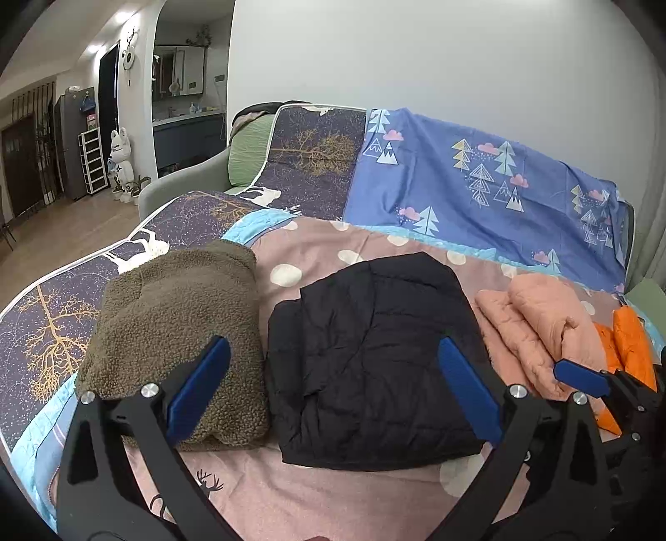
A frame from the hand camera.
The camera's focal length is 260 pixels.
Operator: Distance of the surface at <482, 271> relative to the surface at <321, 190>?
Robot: roughly 68.0 centimeters
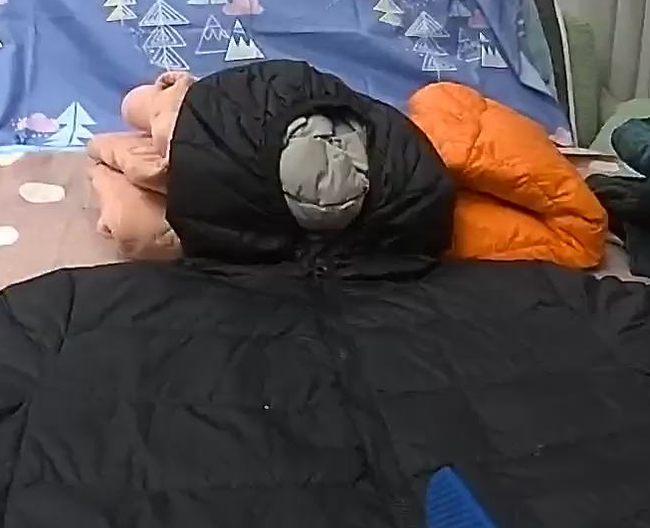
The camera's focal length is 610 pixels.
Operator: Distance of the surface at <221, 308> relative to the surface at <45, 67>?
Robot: roughly 99.0 centimeters
